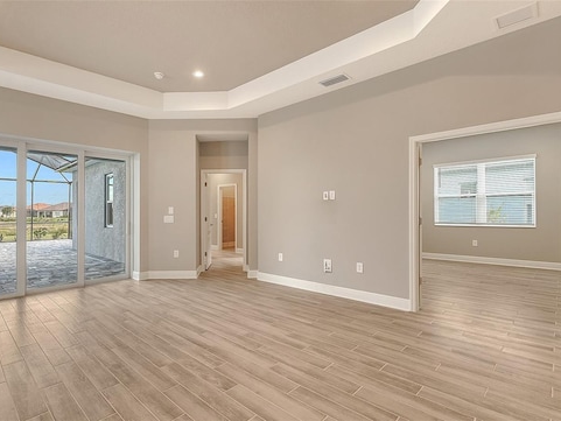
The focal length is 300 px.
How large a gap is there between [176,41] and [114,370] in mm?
3461

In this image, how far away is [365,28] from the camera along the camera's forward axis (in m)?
3.46

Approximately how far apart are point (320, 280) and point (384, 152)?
2.05 metres

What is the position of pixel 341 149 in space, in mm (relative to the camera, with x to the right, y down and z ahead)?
(835, -872, 4421)

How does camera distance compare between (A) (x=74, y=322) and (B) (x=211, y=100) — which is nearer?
(A) (x=74, y=322)

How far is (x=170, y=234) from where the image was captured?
5.32 m

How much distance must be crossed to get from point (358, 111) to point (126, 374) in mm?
4002

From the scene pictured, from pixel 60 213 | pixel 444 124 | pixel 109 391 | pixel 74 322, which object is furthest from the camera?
pixel 60 213

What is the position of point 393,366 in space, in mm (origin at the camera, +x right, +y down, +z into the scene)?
(861, 1223, 2456)

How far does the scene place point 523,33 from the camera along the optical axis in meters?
3.18

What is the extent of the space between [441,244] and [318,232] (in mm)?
4870

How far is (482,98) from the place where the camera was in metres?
3.38

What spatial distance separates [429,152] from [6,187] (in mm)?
8881

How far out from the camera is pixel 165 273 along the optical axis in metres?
5.27

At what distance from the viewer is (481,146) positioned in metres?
7.45

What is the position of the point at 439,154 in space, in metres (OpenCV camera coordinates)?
(3.89, -1.40, 8.02)

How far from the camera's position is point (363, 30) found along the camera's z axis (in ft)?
11.5

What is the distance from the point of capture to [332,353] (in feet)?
8.60

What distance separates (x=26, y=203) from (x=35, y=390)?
10.9 ft

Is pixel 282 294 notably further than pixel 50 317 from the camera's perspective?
Yes

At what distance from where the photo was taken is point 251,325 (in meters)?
3.18

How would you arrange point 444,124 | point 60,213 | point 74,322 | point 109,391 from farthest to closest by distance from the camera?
point 60,213 > point 444,124 > point 74,322 > point 109,391
